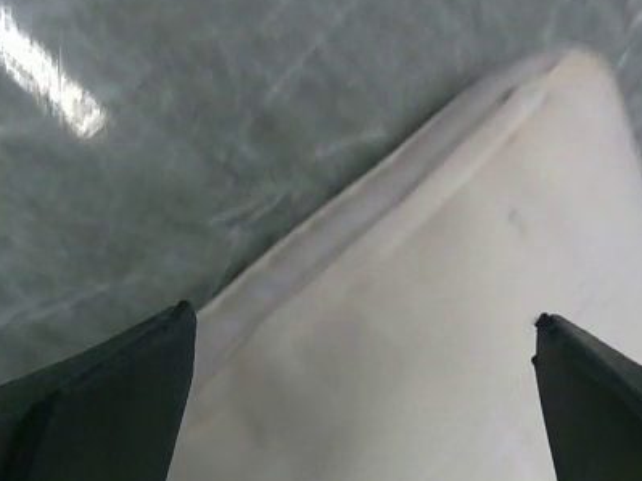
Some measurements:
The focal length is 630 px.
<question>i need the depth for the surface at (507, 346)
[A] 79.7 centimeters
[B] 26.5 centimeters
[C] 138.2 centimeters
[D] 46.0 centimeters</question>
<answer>B</answer>
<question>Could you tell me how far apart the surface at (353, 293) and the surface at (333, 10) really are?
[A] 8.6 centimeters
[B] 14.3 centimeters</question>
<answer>B</answer>
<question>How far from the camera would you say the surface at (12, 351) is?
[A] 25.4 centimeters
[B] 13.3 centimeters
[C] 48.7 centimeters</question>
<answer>A</answer>
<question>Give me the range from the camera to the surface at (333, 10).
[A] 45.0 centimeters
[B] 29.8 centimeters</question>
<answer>B</answer>
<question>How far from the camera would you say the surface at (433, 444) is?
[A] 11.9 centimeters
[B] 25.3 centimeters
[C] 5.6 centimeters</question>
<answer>B</answer>
